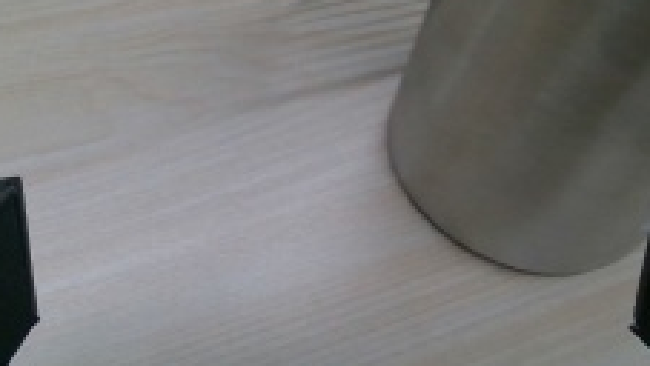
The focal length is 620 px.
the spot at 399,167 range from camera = 0.195 m
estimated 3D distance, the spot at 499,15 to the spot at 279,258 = 0.087 m
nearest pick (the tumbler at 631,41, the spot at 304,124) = The tumbler at 631,41
